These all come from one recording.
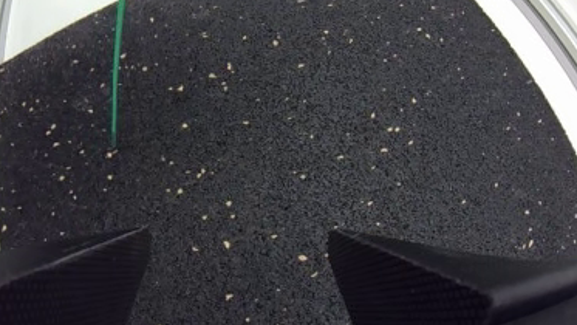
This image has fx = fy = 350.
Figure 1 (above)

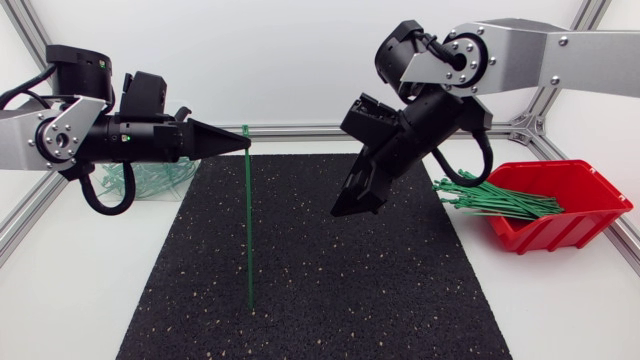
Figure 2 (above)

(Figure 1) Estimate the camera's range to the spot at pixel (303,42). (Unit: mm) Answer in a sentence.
In camera coordinates, the spot at pixel (303,42) has a depth of 326 millimetres.
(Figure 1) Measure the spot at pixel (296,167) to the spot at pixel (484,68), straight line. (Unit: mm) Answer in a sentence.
The distance of the spot at pixel (296,167) from the spot at pixel (484,68) is about 223 millimetres.
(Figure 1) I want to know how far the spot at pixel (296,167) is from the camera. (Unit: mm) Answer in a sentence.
The spot at pixel (296,167) has a depth from the camera of 285 millimetres.
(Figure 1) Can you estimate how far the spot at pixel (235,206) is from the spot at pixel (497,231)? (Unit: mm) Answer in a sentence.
Measured in 3D, the distance from the spot at pixel (497,231) to the spot at pixel (235,206) is 224 millimetres.
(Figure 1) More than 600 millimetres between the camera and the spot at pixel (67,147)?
no
